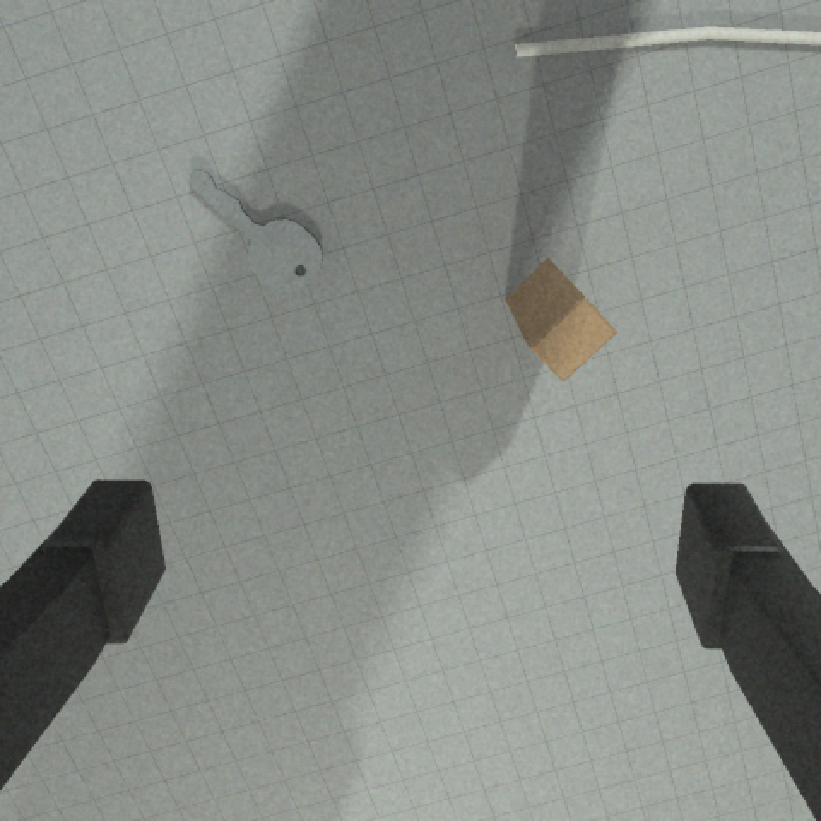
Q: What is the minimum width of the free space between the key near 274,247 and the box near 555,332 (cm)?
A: 6.5 cm.
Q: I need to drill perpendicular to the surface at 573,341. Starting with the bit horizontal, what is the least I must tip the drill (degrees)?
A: 90°.
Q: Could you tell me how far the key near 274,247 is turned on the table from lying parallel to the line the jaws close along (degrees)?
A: 44°.
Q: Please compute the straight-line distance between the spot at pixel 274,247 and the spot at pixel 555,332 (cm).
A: 10.9 cm.
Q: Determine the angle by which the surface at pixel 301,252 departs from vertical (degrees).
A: 90°.
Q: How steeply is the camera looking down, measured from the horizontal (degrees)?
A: 71°.
